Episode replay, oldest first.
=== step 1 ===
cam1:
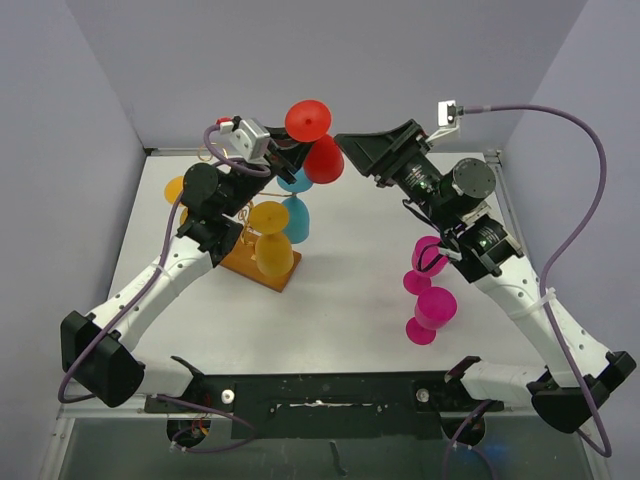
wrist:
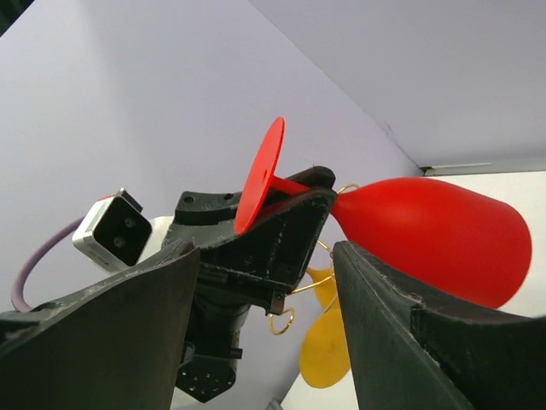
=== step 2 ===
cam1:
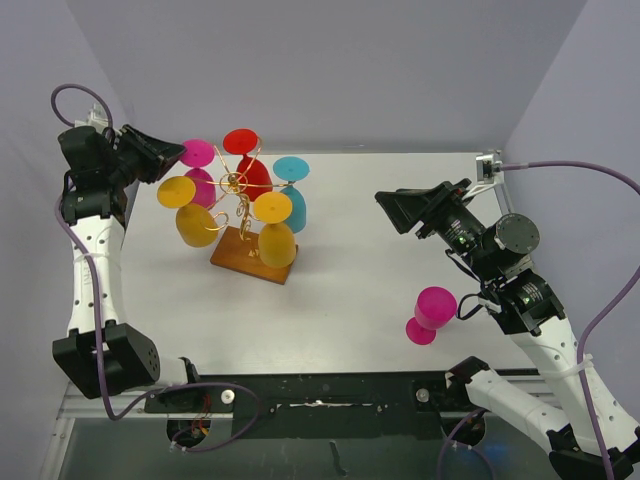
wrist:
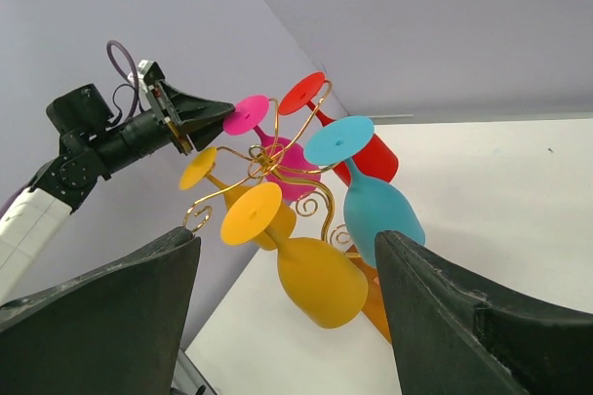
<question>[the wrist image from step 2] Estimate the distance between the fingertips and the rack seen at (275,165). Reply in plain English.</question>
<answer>31.6 centimetres.</answer>
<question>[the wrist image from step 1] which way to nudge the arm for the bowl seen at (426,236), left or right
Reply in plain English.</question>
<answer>Pretty sure it's right.</answer>
